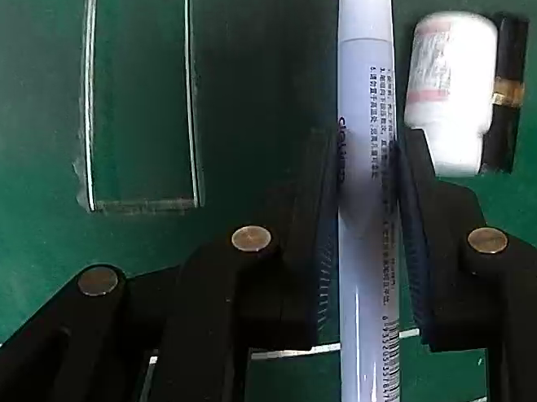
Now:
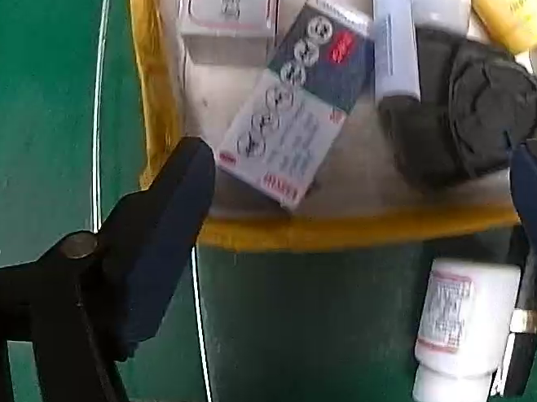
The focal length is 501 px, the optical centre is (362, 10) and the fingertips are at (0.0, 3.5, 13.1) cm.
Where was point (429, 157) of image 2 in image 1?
out of view
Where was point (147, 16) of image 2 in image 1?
out of view
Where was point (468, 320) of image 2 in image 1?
[455, 67]
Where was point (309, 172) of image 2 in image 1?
out of view
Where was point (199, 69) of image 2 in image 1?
out of view
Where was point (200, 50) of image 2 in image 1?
out of view
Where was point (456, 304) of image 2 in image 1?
[444, 51]
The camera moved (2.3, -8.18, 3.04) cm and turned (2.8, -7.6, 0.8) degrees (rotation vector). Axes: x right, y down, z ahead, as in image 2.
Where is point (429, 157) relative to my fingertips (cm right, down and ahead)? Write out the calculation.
In image 1: out of view, so can't triangulate
Depth ~ 18.1 cm
Right of the camera ~ 2.5 cm
Down from the camera ~ 5.5 cm
Offset = (right, down, depth) - fingertips = (2.5, 5.5, 18.1) - (0.0, 3.5, 13.1) = (2.5, 2.0, 5.0) cm
Between the fingers? no
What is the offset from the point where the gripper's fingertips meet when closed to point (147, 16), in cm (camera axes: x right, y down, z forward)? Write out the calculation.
In image 1: out of view, so can't triangulate
Depth ~ 17.1 cm
Right of the camera ~ -7.9 cm
Down from the camera ~ 0.2 cm
Offset = (right, down, depth) - fingertips = (-7.9, 0.2, 17.1) - (0.0, 3.5, 13.1) = (-7.9, -3.3, 4.0) cm
Between the fingers? no
